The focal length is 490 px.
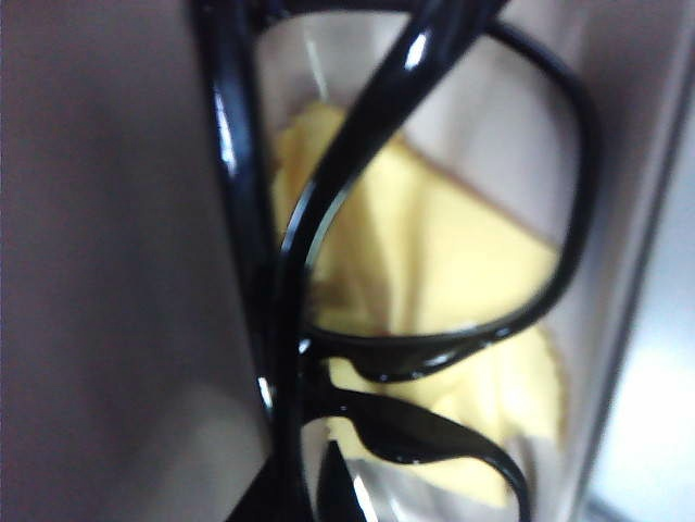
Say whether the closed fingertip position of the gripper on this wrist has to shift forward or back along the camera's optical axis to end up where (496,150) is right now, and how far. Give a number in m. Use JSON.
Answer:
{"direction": "back", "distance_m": 0.022}

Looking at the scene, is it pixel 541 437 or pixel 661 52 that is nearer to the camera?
pixel 661 52

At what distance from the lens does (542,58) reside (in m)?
0.064

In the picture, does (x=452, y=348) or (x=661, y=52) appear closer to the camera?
(x=661, y=52)

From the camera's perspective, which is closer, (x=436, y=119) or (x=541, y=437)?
(x=436, y=119)

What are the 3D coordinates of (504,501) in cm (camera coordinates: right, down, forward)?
(3.4, 5.4, 11.2)

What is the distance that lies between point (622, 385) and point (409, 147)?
0.055m

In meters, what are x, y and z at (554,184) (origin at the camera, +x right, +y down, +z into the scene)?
(0.030, -0.011, 0.073)

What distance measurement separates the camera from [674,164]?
6.5cm

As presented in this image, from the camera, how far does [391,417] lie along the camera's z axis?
3.94 inches

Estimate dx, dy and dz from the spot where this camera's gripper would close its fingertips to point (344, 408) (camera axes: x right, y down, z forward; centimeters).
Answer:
(0.7, -0.7, 0.5)

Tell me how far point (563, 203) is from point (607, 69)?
0.065ft

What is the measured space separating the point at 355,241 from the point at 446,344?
0.085 feet

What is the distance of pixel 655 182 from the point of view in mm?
67

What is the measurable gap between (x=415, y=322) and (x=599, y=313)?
0.031m

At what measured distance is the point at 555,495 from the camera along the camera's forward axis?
0.351 feet

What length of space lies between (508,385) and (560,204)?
0.125ft

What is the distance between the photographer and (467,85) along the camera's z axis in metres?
0.071

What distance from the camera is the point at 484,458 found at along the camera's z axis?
0.341 feet

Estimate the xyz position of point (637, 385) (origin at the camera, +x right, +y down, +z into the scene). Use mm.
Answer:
(49, 22, 85)

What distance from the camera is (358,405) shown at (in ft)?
0.329

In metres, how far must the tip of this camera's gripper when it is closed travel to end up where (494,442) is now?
0.038

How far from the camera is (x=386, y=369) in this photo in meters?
0.097

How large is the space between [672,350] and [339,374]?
5.8 centimetres
